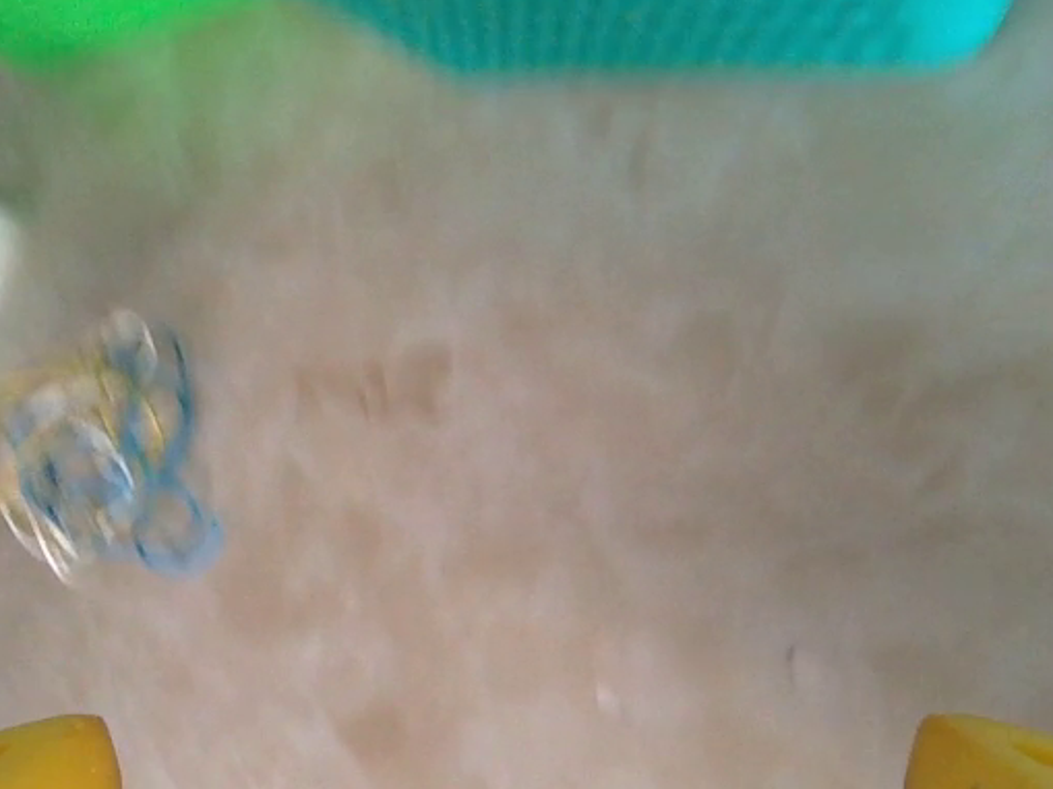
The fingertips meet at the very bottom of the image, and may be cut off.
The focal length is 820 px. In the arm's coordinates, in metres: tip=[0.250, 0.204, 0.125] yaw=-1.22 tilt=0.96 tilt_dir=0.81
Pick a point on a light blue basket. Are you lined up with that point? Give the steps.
Light blue basket: at (478, 7)
Going straight down, the gripper lands at: (783, 762)
Error right in the image ~ -0.045 m
Error up in the image ~ 0.205 m
Image right, in the arm's axes = (cos(yaw), sin(yaw)) = (cos(-1.22), sin(-1.22)) = (0.344, -0.939)
Image up, in the arm's axes = (-sin(yaw), cos(yaw)) = (0.939, 0.344)
Move = error right * image right + error up * image up = -0.045 * (0.344, -0.939) + 0.205 * (0.939, 0.344) = (0.177, 0.113) m
Goal = tip + move = (0.250, 0.204) + (0.177, 0.113) = (0.427, 0.317) m
Distance to move = sqrt(0.177**2 + 0.113**2) = 0.210 m
Lined up (within 0.02 m)? 0.210 >= 0.02, so no
